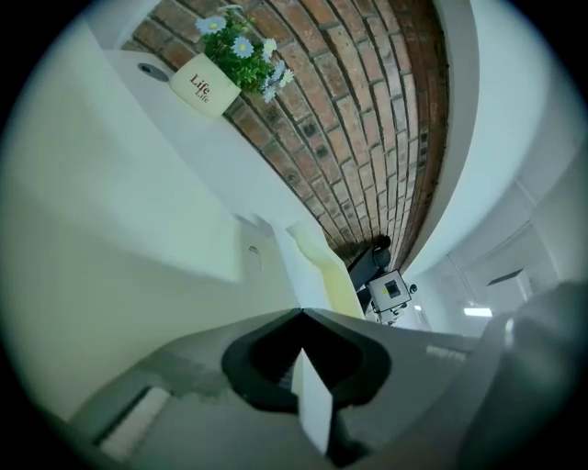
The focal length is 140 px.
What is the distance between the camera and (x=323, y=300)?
0.263m

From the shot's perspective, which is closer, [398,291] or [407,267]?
[398,291]

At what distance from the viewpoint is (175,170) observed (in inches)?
3.84

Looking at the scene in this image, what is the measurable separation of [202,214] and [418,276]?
355.9 centimetres

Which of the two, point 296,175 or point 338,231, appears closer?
point 296,175

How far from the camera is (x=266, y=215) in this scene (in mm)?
224

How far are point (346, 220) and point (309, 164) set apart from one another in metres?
0.375

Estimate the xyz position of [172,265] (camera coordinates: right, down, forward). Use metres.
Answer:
(-0.081, 0.018, 0.071)

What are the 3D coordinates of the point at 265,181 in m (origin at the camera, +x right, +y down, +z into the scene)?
(-0.071, -0.129, 0.294)

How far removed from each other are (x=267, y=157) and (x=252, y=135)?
0.244 feet

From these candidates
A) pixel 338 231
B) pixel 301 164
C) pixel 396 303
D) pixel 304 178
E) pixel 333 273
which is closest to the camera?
pixel 333 273

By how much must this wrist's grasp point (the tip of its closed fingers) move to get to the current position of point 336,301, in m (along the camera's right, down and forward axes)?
(0.077, 0.083, 0.169)

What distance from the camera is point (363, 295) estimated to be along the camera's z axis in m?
1.248

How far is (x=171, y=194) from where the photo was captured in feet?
0.287

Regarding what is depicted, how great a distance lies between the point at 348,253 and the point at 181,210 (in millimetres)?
1048

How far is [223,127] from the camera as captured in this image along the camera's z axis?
21.8 cm

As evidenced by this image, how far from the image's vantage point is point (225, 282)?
103 millimetres

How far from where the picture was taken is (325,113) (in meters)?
0.281

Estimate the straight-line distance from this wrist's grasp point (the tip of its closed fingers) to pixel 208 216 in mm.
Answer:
118

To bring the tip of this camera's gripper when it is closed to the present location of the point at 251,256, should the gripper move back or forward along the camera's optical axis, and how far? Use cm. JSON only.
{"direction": "forward", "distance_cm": 3.6}

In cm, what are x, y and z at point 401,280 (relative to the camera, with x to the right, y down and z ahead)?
(123.3, 49.5, 137.6)

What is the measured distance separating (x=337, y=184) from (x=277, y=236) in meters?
0.377

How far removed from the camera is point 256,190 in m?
0.234

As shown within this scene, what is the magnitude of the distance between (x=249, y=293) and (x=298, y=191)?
0.420 m

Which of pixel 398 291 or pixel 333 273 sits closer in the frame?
pixel 333 273

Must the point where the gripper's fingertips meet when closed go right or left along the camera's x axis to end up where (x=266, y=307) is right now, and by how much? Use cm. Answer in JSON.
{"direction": "left", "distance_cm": 3.9}

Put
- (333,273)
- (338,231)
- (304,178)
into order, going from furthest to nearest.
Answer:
(338,231) → (304,178) → (333,273)
